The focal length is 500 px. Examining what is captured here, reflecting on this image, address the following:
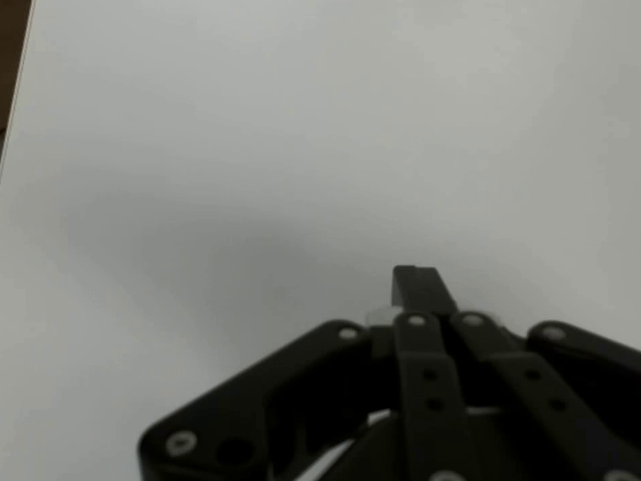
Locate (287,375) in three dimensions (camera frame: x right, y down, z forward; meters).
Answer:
(-0.007, 0.028, 0.104)

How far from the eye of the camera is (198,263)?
0.776 feet

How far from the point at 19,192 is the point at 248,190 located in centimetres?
11.6

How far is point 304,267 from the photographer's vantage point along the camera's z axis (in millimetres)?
228

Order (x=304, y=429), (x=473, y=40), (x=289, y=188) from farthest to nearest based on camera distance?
(x=289, y=188)
(x=473, y=40)
(x=304, y=429)

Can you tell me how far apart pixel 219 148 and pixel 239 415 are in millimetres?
155

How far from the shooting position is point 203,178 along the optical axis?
0.23m

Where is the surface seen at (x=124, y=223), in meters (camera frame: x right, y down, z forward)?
(-0.094, -0.008, 0.240)

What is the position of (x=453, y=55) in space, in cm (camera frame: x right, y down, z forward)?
(5.4, -7.6, 20.2)

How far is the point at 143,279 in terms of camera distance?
0.24 m

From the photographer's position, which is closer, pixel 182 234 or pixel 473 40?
pixel 473 40

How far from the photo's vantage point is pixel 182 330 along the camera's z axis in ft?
0.80

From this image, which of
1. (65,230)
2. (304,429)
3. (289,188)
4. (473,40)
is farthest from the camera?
(65,230)

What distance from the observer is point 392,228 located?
0.22 m

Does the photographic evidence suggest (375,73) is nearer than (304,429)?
No

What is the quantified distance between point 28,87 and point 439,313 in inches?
8.55

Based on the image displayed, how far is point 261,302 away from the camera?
0.23 metres

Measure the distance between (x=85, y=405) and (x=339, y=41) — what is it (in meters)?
0.22

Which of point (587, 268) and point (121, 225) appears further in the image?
point (121, 225)

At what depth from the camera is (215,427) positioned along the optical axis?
0.293 ft

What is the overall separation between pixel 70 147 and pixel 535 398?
228 mm

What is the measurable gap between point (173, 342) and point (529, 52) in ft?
0.68

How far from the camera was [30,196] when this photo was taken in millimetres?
245
